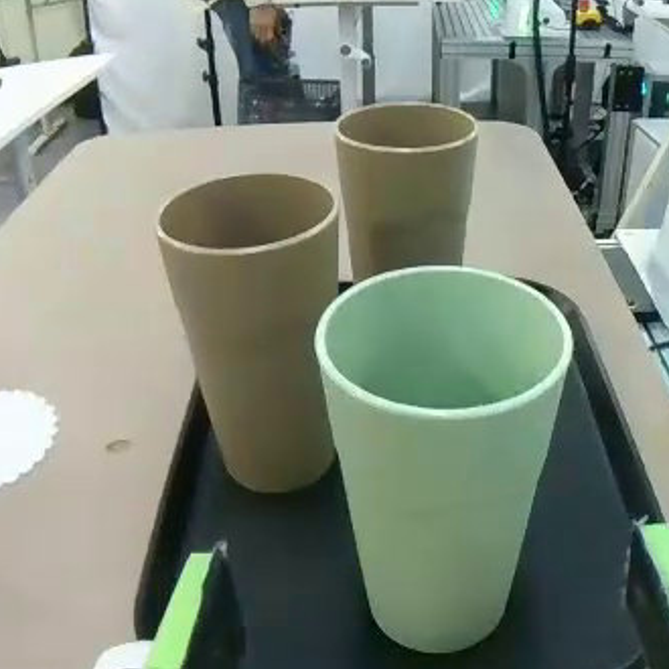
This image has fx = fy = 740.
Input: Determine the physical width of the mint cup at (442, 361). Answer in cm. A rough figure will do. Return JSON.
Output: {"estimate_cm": 7}
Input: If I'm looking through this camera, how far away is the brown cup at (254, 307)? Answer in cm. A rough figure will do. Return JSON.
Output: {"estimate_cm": 31}
